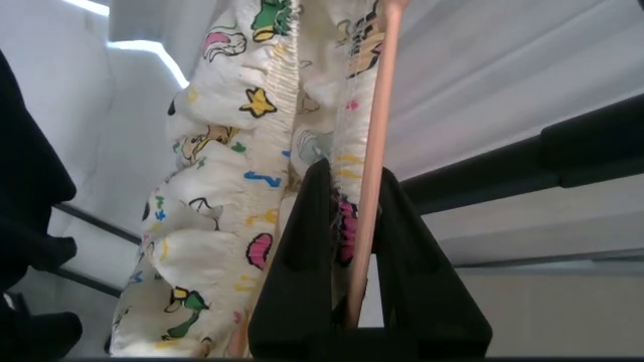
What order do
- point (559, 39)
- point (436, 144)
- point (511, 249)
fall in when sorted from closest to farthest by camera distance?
point (559, 39) < point (436, 144) < point (511, 249)

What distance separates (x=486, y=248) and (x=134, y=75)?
142.6 cm

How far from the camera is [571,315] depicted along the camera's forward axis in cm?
95.8

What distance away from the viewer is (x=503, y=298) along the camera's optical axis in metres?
1.123

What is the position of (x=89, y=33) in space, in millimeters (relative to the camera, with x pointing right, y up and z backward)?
(-731, 471, -1006)

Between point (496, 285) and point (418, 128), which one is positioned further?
point (496, 285)

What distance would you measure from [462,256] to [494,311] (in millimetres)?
243

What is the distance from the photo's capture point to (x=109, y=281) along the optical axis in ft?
2.948

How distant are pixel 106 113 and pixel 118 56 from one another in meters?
0.204

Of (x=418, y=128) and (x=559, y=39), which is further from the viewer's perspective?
(x=418, y=128)

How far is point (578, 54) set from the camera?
639mm

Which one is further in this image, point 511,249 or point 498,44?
point 511,249

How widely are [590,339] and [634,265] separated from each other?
244mm

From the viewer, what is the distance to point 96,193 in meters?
0.928

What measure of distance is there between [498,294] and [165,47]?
1443 millimetres

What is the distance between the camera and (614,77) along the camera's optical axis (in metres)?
0.639

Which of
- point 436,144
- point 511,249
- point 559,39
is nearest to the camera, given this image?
point 559,39

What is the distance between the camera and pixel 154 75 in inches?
43.04

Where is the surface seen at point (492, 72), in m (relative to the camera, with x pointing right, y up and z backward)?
(0.397, 0.252, -0.737)

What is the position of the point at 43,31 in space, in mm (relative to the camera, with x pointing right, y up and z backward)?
(-817, 447, -940)

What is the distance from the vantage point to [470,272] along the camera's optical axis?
1.270 metres

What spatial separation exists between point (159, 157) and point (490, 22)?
3.227 ft

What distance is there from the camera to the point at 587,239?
99.8 cm
